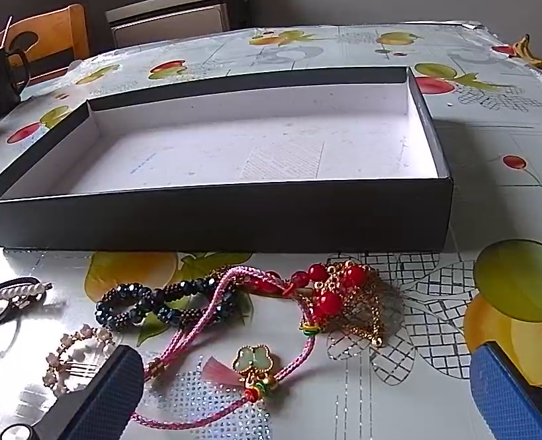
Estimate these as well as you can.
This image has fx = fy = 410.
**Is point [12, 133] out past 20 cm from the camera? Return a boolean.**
True

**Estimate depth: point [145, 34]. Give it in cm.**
114.4 cm, roughly.

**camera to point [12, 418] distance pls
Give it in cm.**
Point [12, 418] sits about 14.2 cm away.

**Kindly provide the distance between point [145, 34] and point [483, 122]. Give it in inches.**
Estimated: 44.9 in.

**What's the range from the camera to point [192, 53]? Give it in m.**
Maybe 0.610 m.

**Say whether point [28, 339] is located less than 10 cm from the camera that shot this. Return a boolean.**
False

